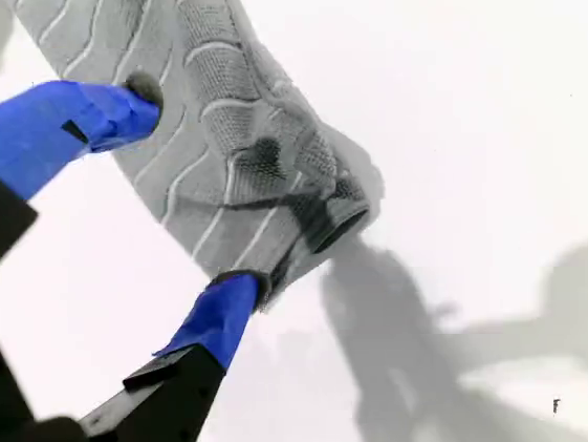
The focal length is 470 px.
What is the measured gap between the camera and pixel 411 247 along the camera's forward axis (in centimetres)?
19.5

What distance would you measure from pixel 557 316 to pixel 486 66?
9.5cm

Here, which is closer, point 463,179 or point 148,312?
point 463,179

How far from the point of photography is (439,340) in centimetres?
19.8

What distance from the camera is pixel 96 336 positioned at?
307 millimetres

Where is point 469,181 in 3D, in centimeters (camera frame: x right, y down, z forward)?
(6.6, -1.5, 18.1)

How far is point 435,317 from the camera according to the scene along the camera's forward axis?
0.196 meters

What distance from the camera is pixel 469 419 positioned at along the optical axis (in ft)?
0.650

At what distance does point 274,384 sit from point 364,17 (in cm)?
17.8

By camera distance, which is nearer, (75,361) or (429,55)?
(429,55)

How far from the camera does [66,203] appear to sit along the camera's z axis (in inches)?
11.41

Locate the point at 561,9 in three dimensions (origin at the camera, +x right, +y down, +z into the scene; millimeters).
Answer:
(87, -68, 157)

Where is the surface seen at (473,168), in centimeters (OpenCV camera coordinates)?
(6.7, -2.0, 17.9)

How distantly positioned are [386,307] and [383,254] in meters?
0.024

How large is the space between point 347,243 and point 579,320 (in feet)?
0.299

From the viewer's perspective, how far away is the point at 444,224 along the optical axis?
0.187 meters

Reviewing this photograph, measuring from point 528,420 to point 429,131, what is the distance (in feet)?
0.392

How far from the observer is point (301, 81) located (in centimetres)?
19.9

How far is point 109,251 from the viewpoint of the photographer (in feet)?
0.926

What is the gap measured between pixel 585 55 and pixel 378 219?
9.0cm
